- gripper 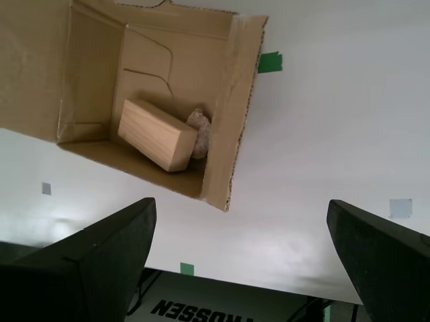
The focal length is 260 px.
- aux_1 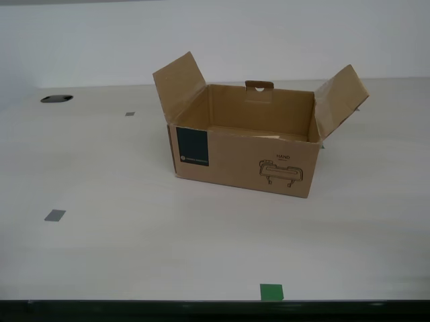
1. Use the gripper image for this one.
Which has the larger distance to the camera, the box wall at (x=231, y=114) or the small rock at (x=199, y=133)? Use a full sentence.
Between the small rock at (x=199, y=133) and the box wall at (x=231, y=114), the one that lies farther from the camera is the small rock.
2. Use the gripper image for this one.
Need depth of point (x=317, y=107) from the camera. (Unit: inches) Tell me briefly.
The depth at point (x=317, y=107) is 13.3 in.
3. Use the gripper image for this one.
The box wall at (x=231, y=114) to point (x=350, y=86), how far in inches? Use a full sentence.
The 3D distance between the box wall at (x=231, y=114) and point (x=350, y=86) comes to 7.3 in.
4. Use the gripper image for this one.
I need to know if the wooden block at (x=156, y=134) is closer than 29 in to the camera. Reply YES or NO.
YES.
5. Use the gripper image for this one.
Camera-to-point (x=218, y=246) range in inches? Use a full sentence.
Seen from the camera, point (x=218, y=246) lies at a depth of 16.3 in.
